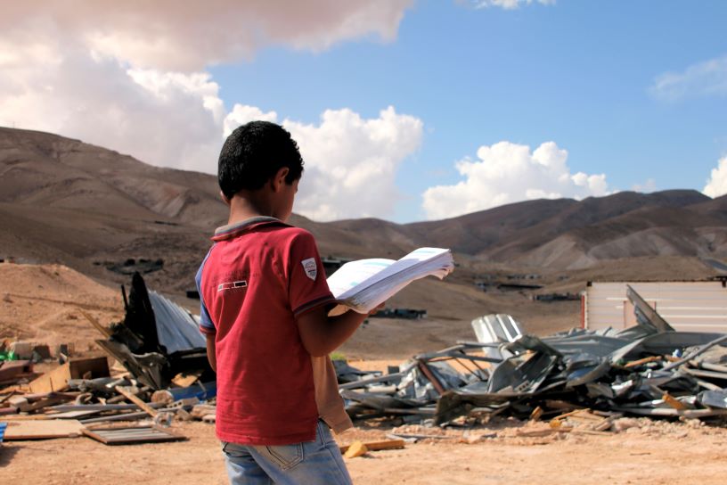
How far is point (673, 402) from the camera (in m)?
8.500
